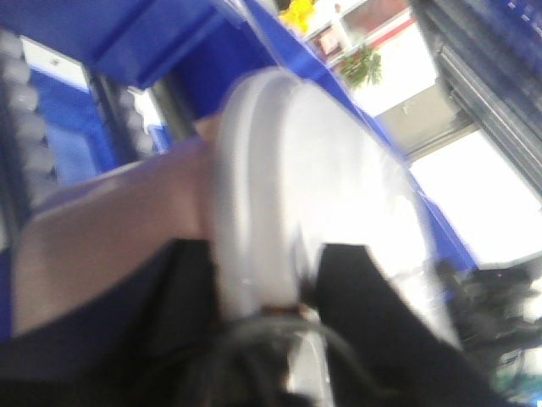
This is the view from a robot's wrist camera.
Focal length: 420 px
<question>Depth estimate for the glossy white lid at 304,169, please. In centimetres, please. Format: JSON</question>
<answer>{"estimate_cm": 13}</answer>
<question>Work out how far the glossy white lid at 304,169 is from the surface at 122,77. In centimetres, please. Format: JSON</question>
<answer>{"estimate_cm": 45}</answer>
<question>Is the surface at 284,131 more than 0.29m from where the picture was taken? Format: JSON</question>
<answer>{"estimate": false}</answer>
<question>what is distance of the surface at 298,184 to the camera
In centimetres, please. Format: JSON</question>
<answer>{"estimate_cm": 13}</answer>
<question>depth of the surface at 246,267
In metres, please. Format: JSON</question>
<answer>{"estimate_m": 0.11}</answer>
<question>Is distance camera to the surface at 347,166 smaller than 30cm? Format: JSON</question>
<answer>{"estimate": true}</answer>
